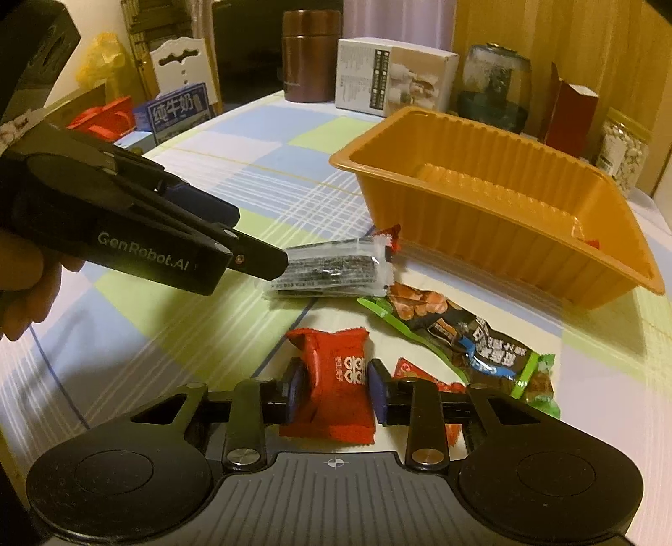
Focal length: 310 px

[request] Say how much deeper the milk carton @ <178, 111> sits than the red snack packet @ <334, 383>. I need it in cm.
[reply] 60 cm.
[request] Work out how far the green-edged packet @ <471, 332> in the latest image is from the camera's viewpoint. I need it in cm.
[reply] 16 cm.
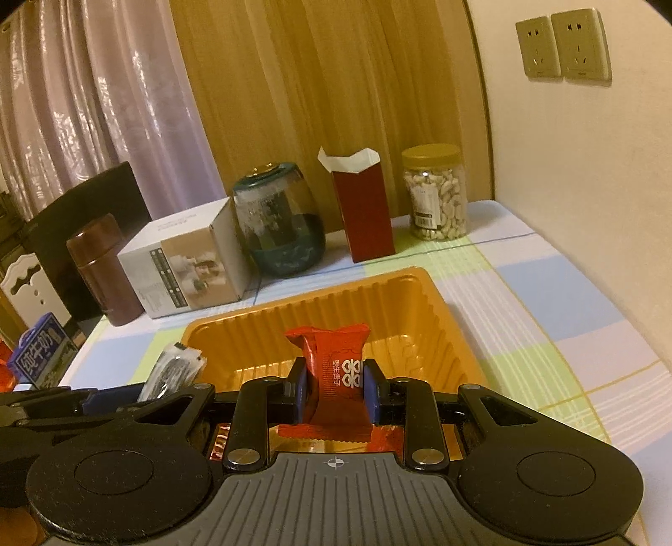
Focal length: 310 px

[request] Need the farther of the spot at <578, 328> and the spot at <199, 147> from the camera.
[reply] The spot at <199, 147>.
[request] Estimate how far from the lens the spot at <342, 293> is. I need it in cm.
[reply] 32 cm.
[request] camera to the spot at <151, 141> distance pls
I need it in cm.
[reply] 119 cm.
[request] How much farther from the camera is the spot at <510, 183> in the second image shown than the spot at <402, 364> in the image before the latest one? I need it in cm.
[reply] 32 cm.
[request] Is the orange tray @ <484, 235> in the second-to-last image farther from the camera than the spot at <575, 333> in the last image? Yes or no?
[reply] No.
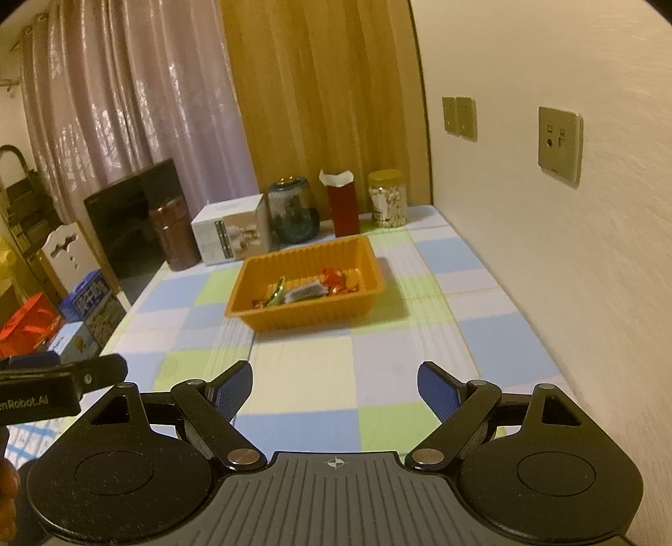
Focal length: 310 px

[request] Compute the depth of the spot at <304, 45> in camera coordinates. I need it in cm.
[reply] 64 cm.
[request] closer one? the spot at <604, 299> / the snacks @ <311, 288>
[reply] The spot at <604, 299>.
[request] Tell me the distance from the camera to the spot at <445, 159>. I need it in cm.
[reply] 73 cm.
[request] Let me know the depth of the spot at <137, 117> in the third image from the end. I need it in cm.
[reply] 68 cm.
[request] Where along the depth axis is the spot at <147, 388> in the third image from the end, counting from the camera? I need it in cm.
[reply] 16 cm.
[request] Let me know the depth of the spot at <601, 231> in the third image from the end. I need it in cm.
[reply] 23 cm.
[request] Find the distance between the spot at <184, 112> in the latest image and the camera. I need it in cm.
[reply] 140 cm.
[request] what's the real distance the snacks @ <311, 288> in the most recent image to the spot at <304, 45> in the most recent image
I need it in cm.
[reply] 64 cm.
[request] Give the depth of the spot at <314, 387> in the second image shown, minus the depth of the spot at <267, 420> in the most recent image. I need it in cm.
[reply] -27 cm.
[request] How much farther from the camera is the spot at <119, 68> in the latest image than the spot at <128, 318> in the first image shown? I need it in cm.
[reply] 95 cm.
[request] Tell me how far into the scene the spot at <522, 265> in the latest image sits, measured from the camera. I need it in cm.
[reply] 46 cm.
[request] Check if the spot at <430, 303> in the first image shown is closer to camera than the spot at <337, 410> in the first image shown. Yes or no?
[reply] No.
